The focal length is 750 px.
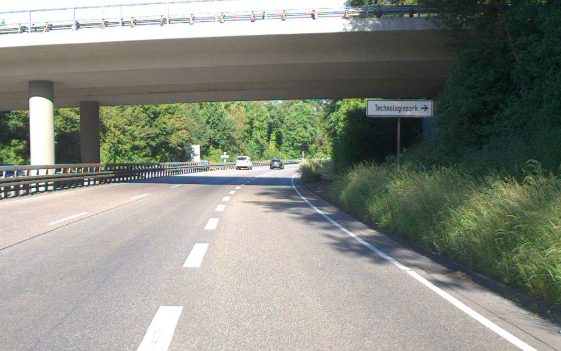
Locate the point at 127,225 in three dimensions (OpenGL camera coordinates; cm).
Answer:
(-353, -110, -1710)

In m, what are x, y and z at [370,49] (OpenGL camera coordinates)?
(3.97, 5.33, -33.13)

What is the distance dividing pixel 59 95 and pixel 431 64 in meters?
22.9

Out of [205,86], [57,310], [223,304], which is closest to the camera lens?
[57,310]

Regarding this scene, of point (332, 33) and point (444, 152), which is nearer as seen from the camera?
point (444, 152)

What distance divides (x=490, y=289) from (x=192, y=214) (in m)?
12.6

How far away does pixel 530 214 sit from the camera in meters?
8.98

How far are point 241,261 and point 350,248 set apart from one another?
8.83ft

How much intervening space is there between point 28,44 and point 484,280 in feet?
88.1

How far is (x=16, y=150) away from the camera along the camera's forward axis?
77979mm

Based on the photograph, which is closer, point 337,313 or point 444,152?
point 337,313

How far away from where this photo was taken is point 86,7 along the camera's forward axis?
31.8m

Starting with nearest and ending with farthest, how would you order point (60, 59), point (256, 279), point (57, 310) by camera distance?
point (57, 310) → point (256, 279) → point (60, 59)

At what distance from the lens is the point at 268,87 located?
42964mm

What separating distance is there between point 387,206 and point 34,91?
24.7 metres

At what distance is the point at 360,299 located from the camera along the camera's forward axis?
8524 mm

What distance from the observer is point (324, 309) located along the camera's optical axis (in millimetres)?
7907

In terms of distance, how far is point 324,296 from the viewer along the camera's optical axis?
8593 mm

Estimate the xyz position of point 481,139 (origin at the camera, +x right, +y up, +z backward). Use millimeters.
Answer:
(6477, 1109, -24397)

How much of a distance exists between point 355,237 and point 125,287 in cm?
712

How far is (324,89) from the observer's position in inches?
1726

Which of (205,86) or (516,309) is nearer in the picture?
(516,309)

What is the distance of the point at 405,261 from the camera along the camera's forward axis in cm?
1185
